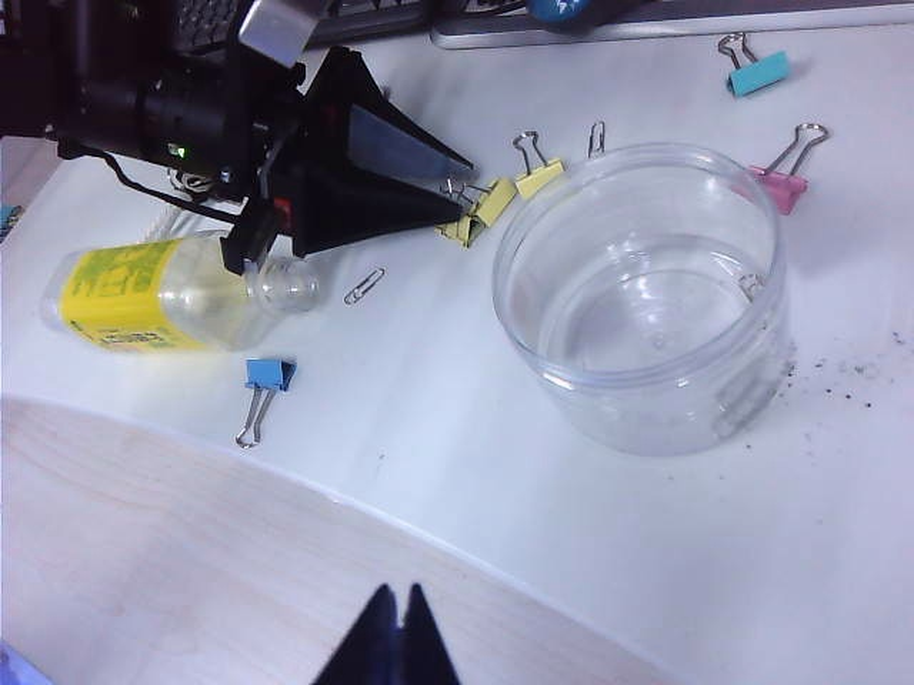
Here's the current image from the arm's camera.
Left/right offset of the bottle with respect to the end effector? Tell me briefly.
Around 0.165 metres left.
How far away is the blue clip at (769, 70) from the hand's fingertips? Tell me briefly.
0.307 metres away.
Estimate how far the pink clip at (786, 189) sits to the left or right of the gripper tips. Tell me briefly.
About 0.140 metres right, I think.
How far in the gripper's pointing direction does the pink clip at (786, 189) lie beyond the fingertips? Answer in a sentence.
The pink clip at (786, 189) is 0.210 metres ahead.
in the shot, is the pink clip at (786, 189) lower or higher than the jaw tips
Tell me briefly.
The pink clip at (786, 189) is higher in the shot.
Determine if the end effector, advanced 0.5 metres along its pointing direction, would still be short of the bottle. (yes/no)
no
